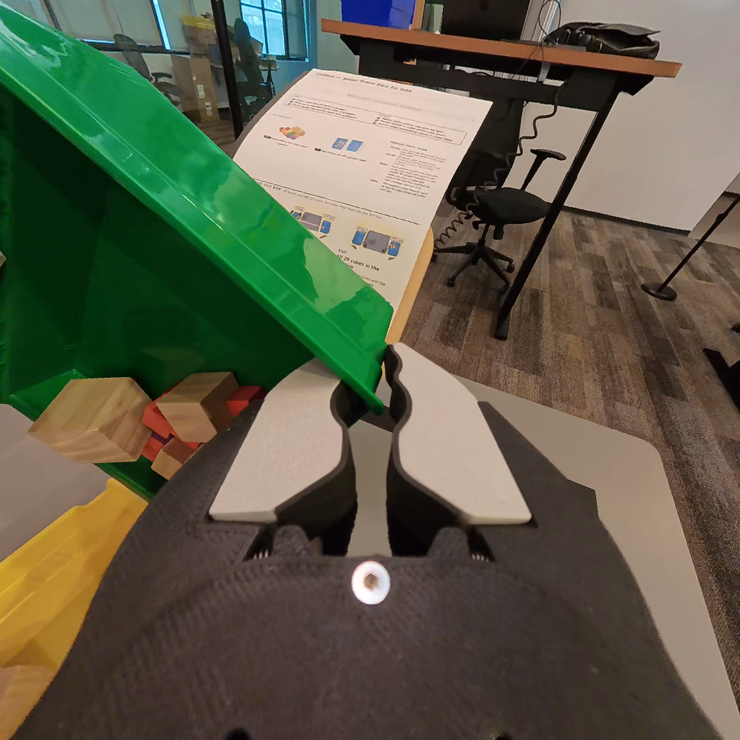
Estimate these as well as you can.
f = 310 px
[request] camera to the point at 643,246 distance pls
Use a full sentence.
[reply] In this image, the depth of the point at 643,246 is roughly 10.4 feet.
[request] Let me know the depth of the point at 133,320. Use a full sentence.
[reply] Seen from the camera, the point at 133,320 lies at a depth of 0.7 feet.
[request] What's the camera's distance to the point at 216,58? Use a full sentence.
[reply] The distance from the camera to the point at 216,58 is 15.3 feet.
[request] Estimate the camera's range to the point at 21,355. Use a full sentence.
[reply] Along the camera's viewing axis, the point at 21,355 is 0.7 feet out.
[request] In this photo, does the point at 553,240 lie less than 6 feet from the point the shot was taken from?
[reply] No.
